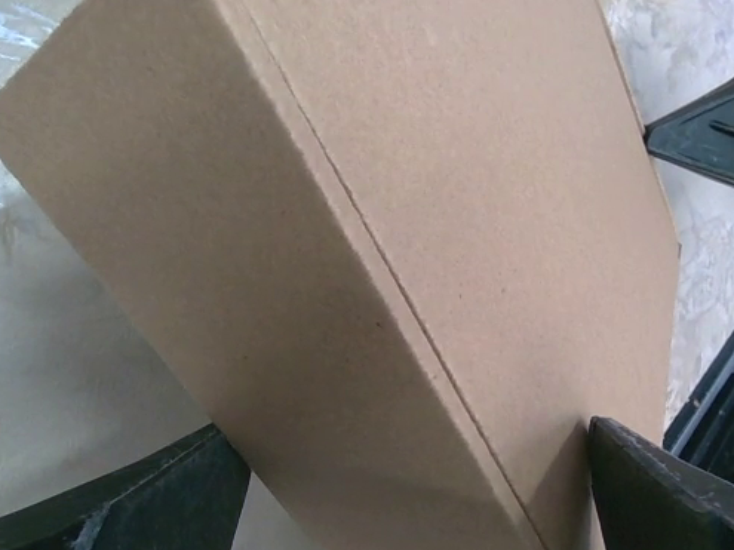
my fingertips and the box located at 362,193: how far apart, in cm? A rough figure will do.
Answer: 7 cm.
